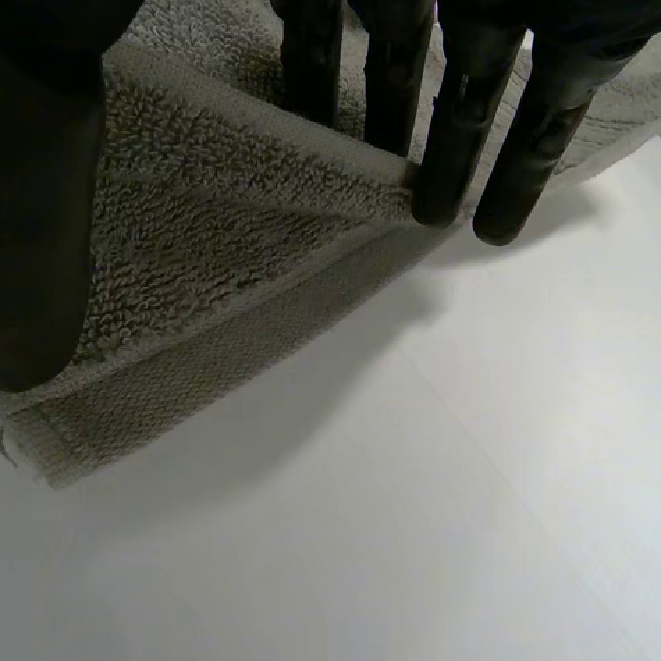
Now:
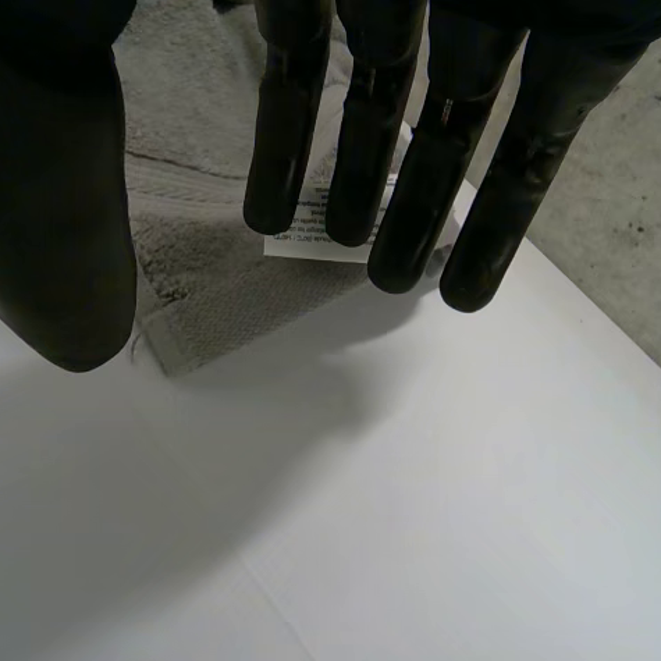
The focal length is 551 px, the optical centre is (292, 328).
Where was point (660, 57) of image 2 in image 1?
out of view
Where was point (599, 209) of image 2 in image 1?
out of view
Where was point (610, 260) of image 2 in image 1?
out of view
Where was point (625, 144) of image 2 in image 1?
out of view
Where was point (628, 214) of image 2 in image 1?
out of view
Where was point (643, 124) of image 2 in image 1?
out of view
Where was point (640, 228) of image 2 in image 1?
out of view
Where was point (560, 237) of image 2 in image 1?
out of view
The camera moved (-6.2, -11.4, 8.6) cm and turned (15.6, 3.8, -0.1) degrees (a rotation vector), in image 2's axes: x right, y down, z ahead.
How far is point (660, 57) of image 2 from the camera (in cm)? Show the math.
Same point in image 1: out of view, so can't triangulate
Estimated depth ≈ 49.1 cm
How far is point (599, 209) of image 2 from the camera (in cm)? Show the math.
Same point in image 1: out of view, so can't triangulate
Estimated depth ≈ 54.0 cm
